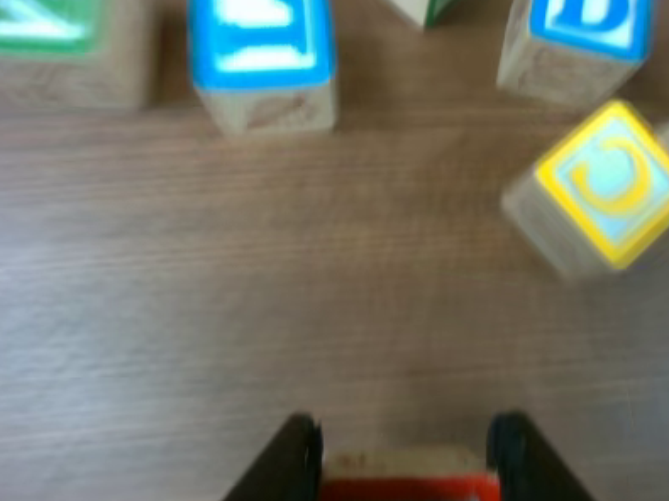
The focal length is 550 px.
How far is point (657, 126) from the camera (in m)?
0.169
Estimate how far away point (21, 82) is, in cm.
14.0
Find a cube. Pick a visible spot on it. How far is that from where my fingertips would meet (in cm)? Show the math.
Where the fingertips would meet: at (406, 445), depth ≈ 9.5 cm
Cube: at (261, 27), depth ≈ 12.8 cm
Ahead = object depth − fingertip depth = 12.8 − 9.5 = 3.3 cm
Right of the fingertips ≈ -3.4 cm
Down from the fingertips ≈ -8.6 cm
Straight-line distance = √(ahead² + right² + down²) = √(3.3² + (-3.4)² + (-8.6)²) = 9.8 cm
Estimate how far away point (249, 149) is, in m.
0.157
